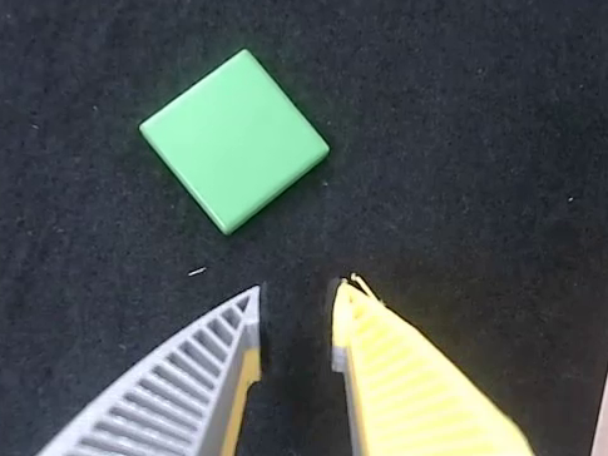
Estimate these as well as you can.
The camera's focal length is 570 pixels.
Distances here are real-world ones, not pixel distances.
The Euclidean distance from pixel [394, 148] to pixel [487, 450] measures 9 cm.
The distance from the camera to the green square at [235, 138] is 14 cm.
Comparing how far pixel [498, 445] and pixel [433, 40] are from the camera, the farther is pixel [433, 40].
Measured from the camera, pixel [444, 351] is 15 cm away.
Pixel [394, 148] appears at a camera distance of 15 cm.
